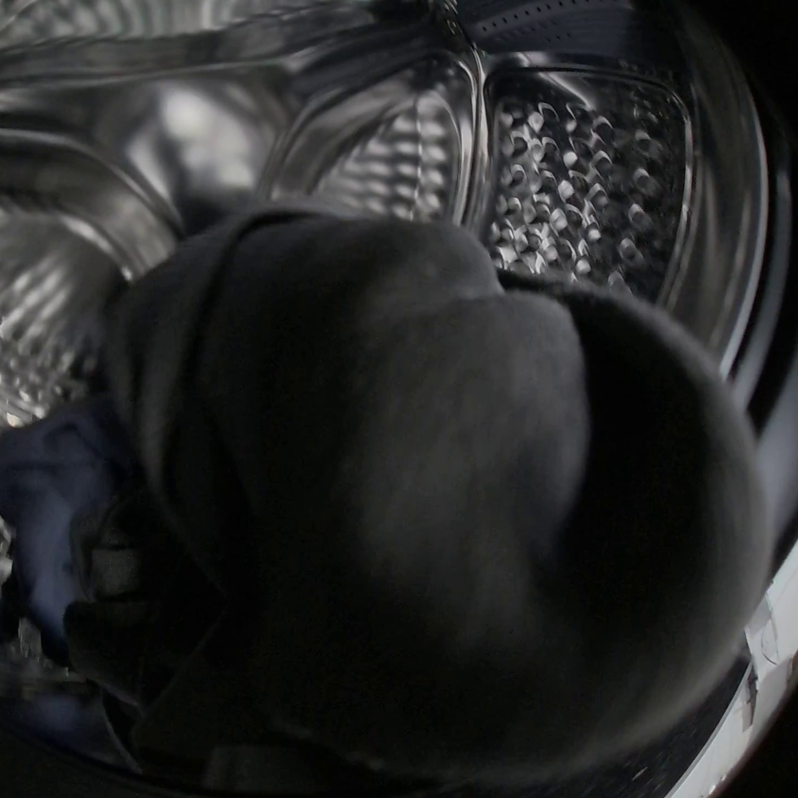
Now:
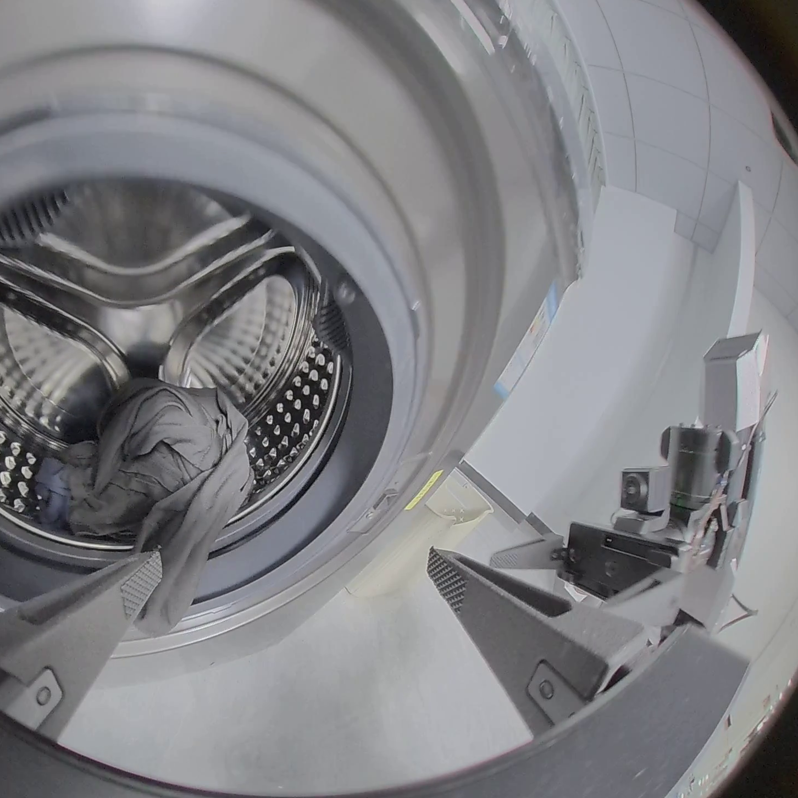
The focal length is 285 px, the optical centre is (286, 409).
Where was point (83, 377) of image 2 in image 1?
[83, 301]
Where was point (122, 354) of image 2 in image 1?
[161, 226]
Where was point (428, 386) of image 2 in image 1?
out of view
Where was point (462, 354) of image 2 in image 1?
out of view
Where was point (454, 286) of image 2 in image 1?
out of view
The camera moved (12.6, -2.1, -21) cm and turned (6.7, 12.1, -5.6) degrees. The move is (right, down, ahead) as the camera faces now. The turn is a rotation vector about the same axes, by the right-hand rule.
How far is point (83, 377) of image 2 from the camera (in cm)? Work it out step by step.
In image 1: (83, 301)
Lens distortion: too large to triangulate
Depth by eye ~ 33.7 cm
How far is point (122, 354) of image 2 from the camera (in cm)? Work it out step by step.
In image 1: (161, 226)
Lens distortion: too large to triangulate
Depth by eye ~ 33.7 cm
